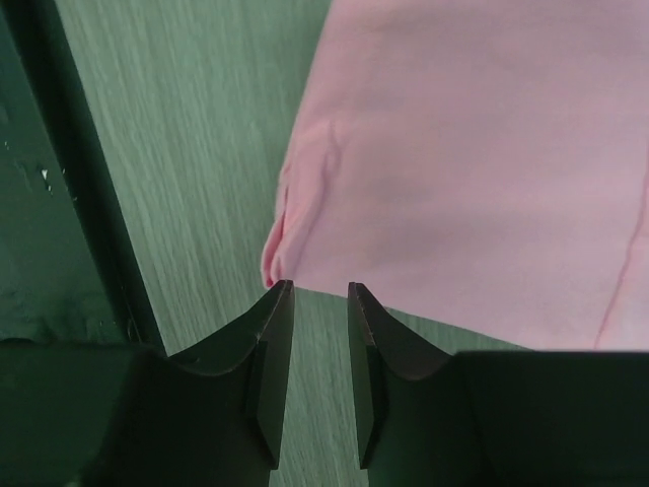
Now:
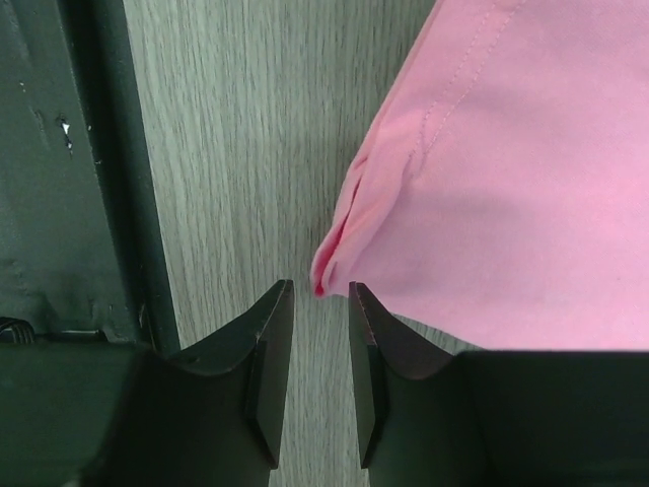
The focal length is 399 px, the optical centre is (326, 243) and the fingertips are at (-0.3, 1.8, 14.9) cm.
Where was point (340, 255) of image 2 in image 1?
[282, 249]
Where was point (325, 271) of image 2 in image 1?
[272, 265]
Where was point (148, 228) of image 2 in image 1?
[125, 251]
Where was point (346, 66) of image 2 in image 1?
[261, 92]
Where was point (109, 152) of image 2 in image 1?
[82, 189]
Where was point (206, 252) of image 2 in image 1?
[174, 263]
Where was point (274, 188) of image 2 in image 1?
[222, 201]
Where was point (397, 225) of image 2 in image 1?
[328, 218]
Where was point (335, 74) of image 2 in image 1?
[254, 100]
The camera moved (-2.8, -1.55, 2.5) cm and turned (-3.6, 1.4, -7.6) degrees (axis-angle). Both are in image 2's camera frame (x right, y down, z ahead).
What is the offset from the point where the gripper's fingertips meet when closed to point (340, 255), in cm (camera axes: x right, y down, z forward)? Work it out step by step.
Match in image 1: (282, 249)
Lens distortion: small
Corrected for the turn = (282, 249) rotated by (3.6, -1.4, 7.6) degrees = (273, 217)
Disparity in x = 273 − 340 = -67 px
Pixels from centre = 273 − 326 = -53 px
Depth = (focal length × move right − pixels from centre × move ahead) / disparity = (399 × (-2.8) − (-53) × 2.5) / (-67) = (-1117.2 − (-132.5)) / (-67) = -984.7 / (-67) = 14.7 cm
Right of the camera = (x − centre x) × depth / focal length = (340 − 326) × 14.7 / 399 = 0.5 cm
Down from the camera = (y − centre y) × depth / focal length = (255 − 243) × 14.7 / 399 = 0.4 cm
Offset = (right, down, depth) − fingertips = (0.5, 0.4, 14.7) − (-0.3, 1.8, 14.9) = (0.8, -1.4, -0.2) cm
Would the fingertips close on that exact spot? maybe
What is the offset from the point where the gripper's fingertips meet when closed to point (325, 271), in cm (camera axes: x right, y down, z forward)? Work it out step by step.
Match in image 1: (272, 265)
Lens distortion: small
Corrected for the turn = (272, 265) rotated by (3.6, -1.4, 7.6) degrees = (261, 232)
Disparity in x = 261 − 325 = -64 px
Pixels from centre = 261 − 326 = -65 px
Depth = (focal length × move right − pixels from centre × move ahead) / disparity = (399 × (-2.8) − (-65) × 2.5) / (-64) = (-1117.2 − (-162.5)) / (-64) = -954.7 / (-64) = 14.9 cm
Right of the camera = (x − centre x) × depth / focal length = (325 − 326) × 14.9 / 399 = 0.0 cm
Down from the camera = (y − centre y) × depth / focal length = (271 − 243) × 14.9 / 399 = 1.0 cm
Offset = (right, down, depth) − fingertips = (0.0, 1.0, 14.9) − (-0.3, 1.8, 14.9) = (0.3, -0.8, 0.0) cm
Would the fingertips close on that exact spot? maybe
